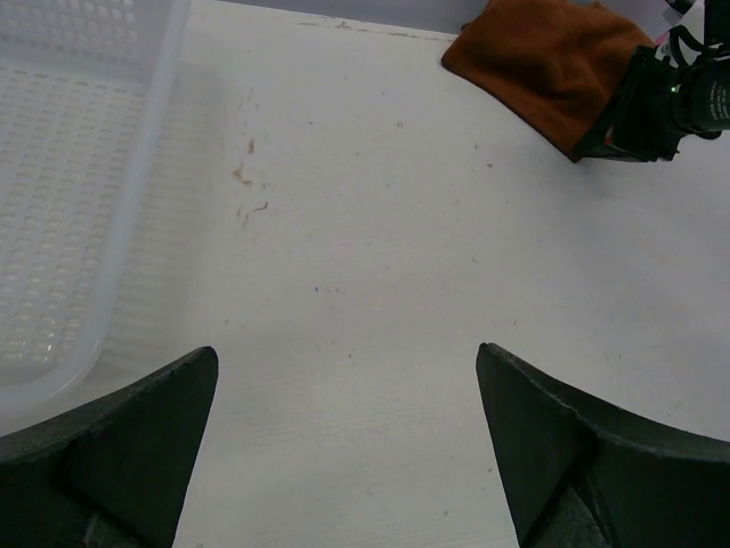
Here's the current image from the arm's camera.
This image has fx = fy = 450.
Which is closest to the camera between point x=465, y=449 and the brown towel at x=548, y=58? point x=465, y=449
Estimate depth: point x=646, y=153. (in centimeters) Around 44.4 cm.
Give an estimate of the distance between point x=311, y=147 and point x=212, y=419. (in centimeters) approx 26.4 cm
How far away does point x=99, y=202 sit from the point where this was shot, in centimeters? The camera is 35.7 cm from point x=99, y=202.
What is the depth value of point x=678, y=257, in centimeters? Maybe 50.8 cm.
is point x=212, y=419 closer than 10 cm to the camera no
